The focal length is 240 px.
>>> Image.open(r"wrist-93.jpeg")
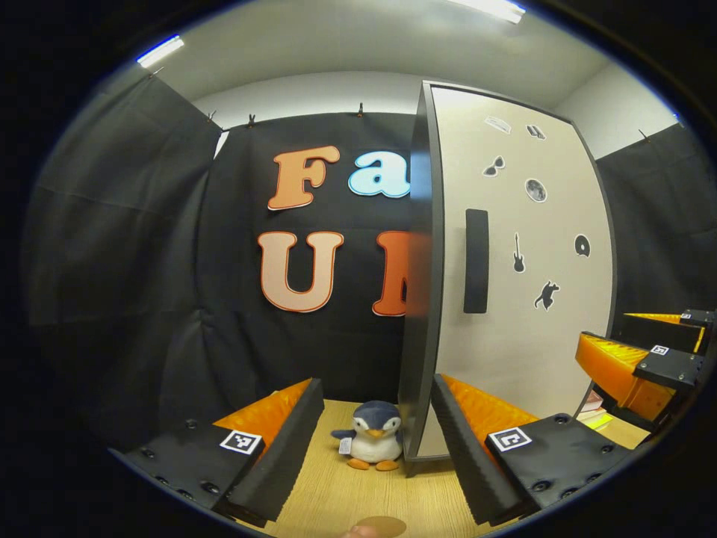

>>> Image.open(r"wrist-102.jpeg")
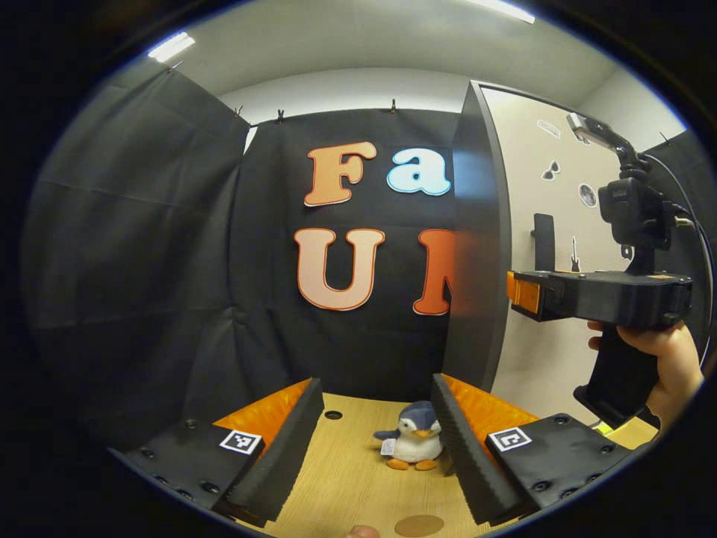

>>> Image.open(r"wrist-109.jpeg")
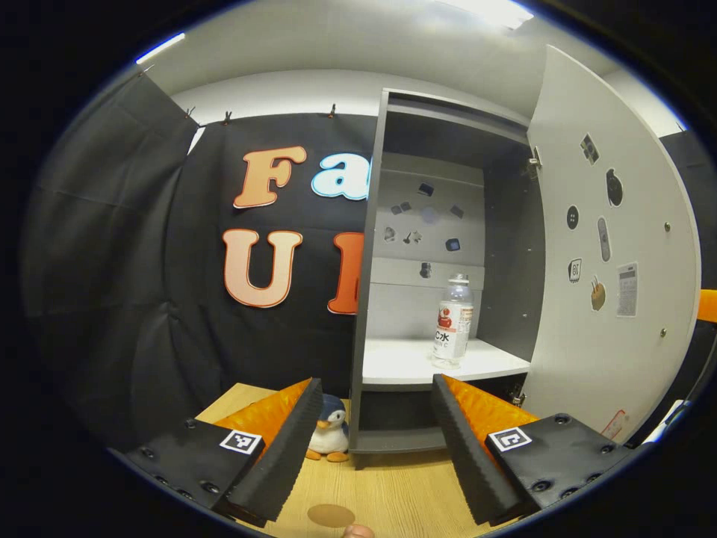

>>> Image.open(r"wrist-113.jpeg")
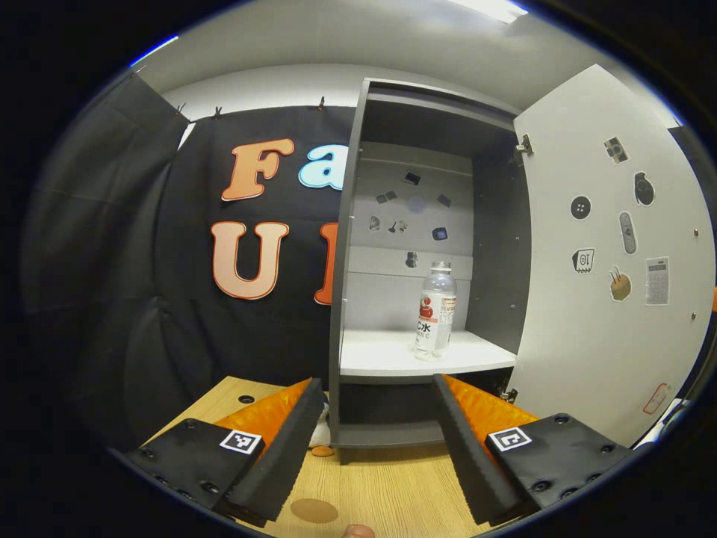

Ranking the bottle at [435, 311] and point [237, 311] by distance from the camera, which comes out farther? Point [237, 311] sits farther back.
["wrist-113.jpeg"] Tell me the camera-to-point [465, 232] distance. 629 mm, roughly.
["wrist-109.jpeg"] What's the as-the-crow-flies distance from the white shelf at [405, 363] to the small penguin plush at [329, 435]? Estimated: 269 mm.
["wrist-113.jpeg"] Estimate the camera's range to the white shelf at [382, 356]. Approximately 398 mm.
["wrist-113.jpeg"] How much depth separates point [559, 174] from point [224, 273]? My estimate is 496 mm.
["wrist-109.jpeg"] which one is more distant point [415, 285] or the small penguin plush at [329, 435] It would be point [415, 285].
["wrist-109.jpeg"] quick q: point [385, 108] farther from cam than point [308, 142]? No
